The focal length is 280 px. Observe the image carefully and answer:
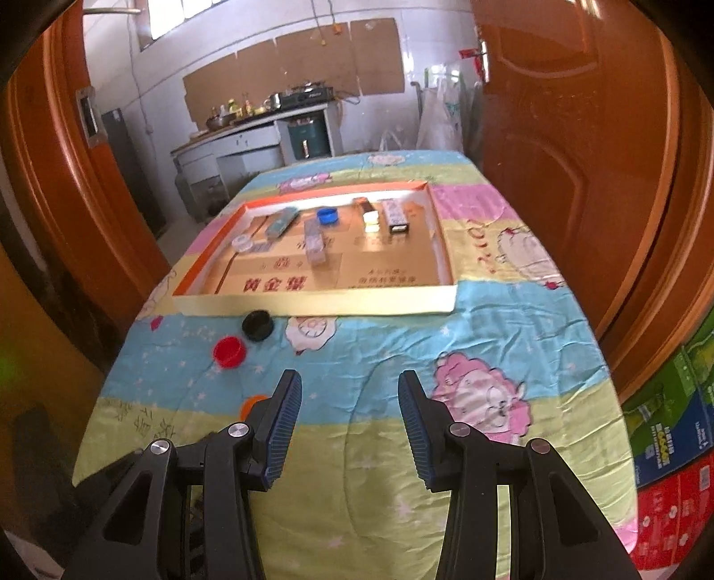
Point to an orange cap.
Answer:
(246,407)

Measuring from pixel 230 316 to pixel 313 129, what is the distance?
1.689m

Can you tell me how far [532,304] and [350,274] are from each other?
0.187 meters

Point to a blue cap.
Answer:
(328,217)

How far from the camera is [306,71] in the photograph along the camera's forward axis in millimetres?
1472

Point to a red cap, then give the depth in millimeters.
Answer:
(229, 351), 234 millimeters

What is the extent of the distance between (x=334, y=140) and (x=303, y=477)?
1843 mm

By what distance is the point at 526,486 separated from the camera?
0.175ft

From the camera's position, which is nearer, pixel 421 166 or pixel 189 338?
pixel 189 338

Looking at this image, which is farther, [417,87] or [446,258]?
[417,87]

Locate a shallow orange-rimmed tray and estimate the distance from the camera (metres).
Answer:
(313, 304), 0.241 metres

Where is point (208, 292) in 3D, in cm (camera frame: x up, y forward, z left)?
(1.7, 30.6, 17.6)

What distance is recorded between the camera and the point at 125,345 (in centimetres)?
26.6

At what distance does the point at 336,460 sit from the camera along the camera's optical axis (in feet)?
0.530

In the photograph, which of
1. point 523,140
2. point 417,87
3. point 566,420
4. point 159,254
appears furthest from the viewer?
point 417,87

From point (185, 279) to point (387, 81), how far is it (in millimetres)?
2064

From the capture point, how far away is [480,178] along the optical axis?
440 millimetres

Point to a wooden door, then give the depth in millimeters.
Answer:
(558,156), 449 millimeters

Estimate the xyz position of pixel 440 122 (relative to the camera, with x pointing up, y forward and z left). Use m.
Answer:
(0.944, 1.144, -0.454)

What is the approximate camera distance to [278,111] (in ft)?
4.415

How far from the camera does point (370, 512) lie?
13.3 cm

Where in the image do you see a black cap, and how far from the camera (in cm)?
(258,326), 24.5 cm

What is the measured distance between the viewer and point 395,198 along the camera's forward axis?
382 mm
